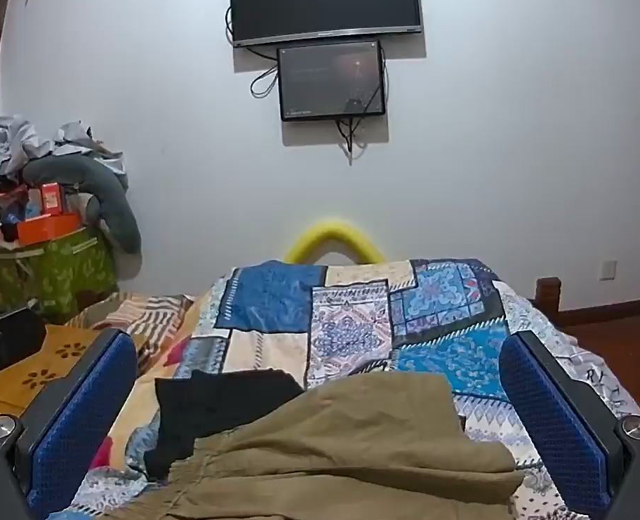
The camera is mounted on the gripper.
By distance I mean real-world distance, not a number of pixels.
Operator: For the log: distance between the spot at (56, 466) and the spot at (540, 187)?
Robot: Around 1.84 m.
Operator: For the log: distance between the spot at (269, 441) and the spot at (615, 246)?
Robot: Around 1.86 m.
Operator: For the log: distance between the spot at (506, 251) and the spot at (510, 137)?
Robot: Around 0.47 m.
Operator: Does the spot at (506, 251) fall at a range of less than 4 m from the camera? (Y/N)
Robot: Y
Operator: Which lies at the greater depth: the spot at (56, 466) or the spot at (297, 478)?
Robot: The spot at (297, 478) sits farther back.
